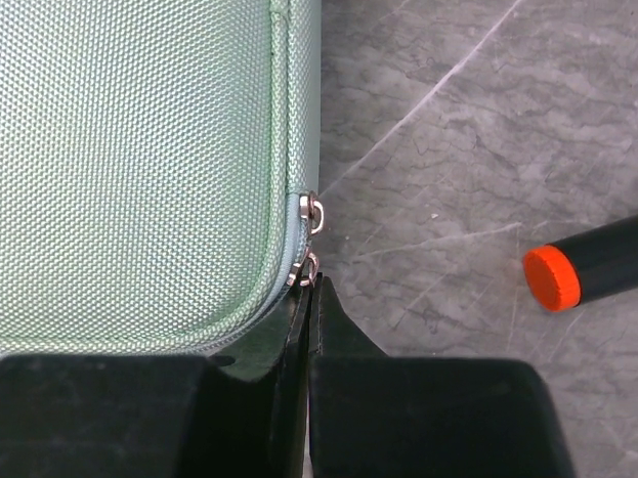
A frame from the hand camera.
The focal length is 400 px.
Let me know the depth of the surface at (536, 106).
0.216 meters
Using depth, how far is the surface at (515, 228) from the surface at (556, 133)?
0.058 meters
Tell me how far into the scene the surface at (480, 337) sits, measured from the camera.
0.212 meters
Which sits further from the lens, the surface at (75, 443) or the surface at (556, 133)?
the surface at (556, 133)
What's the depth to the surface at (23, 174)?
0.148 meters
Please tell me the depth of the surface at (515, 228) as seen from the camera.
0.214 meters
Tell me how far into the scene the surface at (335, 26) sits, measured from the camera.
0.218 meters
